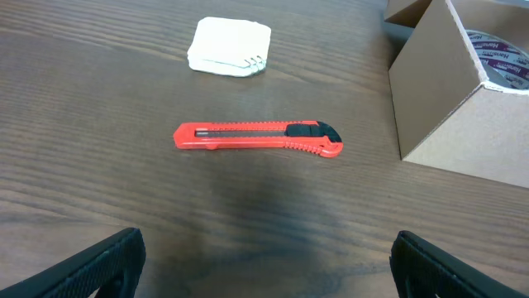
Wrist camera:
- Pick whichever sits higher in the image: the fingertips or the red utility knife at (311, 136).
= the red utility knife at (311, 136)
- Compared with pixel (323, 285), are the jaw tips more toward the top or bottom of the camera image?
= top
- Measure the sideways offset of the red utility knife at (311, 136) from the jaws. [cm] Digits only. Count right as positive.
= 4
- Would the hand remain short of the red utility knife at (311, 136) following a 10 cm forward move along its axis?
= yes
